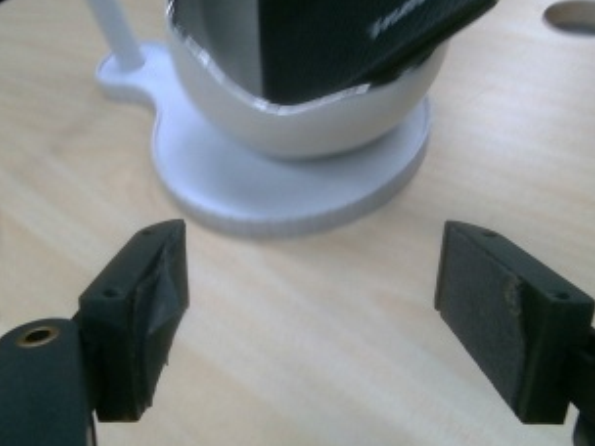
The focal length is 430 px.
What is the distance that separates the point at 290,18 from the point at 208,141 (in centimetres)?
8.5

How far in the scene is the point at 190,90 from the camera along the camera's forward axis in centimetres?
19.6

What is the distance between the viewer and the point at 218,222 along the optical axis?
22.2 cm

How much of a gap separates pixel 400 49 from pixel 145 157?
0.176 m

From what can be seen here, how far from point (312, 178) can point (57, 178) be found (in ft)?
0.562

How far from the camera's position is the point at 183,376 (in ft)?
0.598

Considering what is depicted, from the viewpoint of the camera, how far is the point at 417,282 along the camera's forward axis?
0.197 metres

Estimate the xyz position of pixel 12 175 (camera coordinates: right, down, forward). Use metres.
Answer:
(-0.195, -0.033, 0.279)

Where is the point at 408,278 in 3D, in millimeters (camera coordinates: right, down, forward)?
(50, 26, 198)

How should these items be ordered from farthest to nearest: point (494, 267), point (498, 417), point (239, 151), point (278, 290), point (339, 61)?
point (239, 151)
point (278, 290)
point (339, 61)
point (498, 417)
point (494, 267)

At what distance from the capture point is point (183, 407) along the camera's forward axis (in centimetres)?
17.4

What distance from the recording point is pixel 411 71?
17.5 cm

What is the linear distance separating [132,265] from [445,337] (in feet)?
0.475

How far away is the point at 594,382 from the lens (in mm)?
67

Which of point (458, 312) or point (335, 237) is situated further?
point (335, 237)

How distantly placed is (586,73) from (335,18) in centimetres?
18.0

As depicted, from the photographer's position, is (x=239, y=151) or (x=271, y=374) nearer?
(x=271, y=374)

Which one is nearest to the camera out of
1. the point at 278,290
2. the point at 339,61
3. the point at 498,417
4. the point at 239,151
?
the point at 498,417

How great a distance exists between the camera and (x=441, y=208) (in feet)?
0.723

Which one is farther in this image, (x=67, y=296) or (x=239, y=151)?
(x=239, y=151)

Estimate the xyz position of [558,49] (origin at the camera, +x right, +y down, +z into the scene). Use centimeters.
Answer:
(17.2, -11.4, 28.7)

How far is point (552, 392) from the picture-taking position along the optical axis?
0.241 feet

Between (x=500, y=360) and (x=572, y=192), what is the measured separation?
0.173 m
